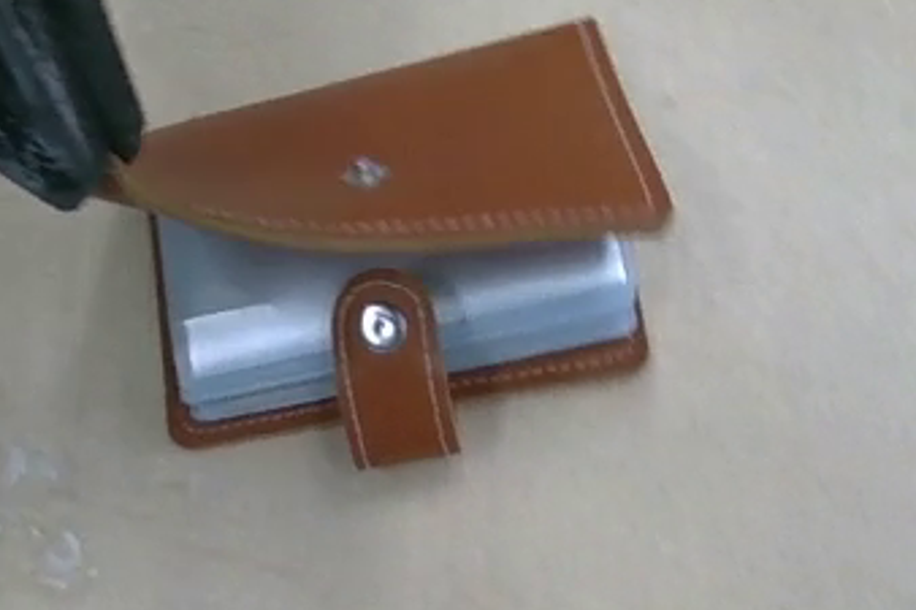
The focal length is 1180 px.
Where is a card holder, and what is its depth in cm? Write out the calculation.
Location: (470, 153)
Edges: (355, 80), (451, 450)
Apparent size = √((451 - 355)² + (450 - 80)²) = 382 px
Real size ≈ 7.4 cm
Depth = focal length · real size / apparent size = 1180 · 7.4 / 382 = 22.9 cm
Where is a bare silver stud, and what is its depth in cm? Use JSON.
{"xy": [383, 321], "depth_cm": 22.9}
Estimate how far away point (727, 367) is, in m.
0.241
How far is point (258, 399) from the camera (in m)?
0.251
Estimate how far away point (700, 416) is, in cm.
24.0
